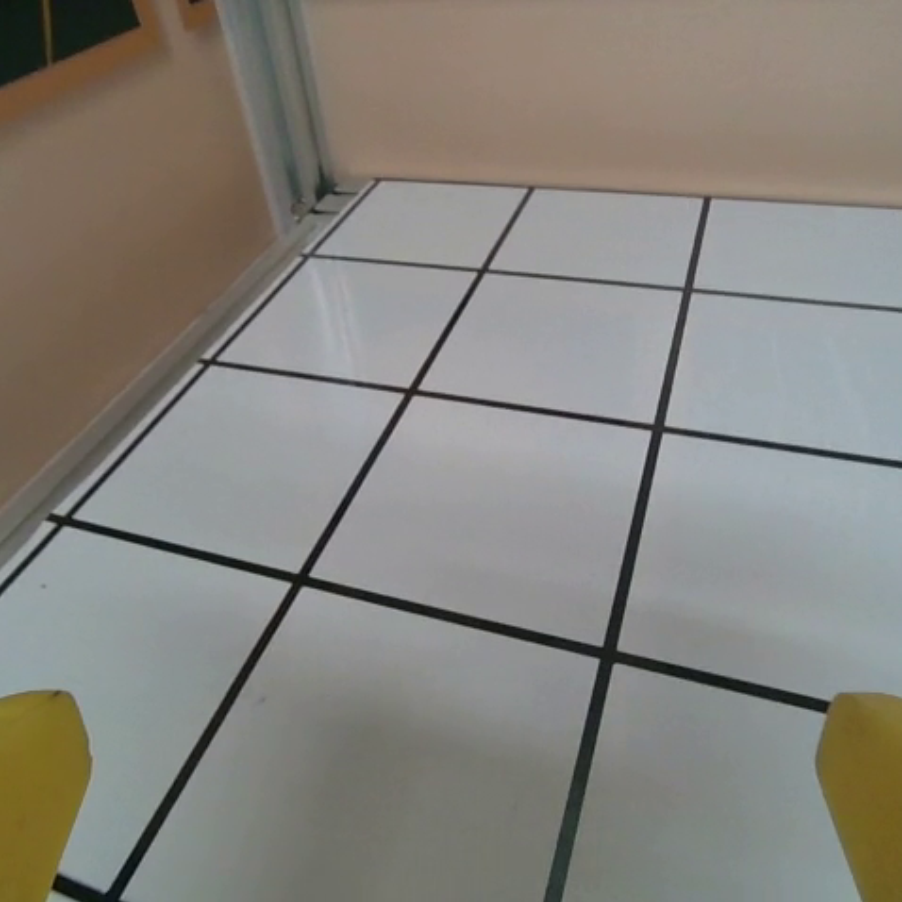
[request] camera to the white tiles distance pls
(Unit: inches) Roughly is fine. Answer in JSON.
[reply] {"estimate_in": 14}
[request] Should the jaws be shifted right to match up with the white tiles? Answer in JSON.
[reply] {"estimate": false}
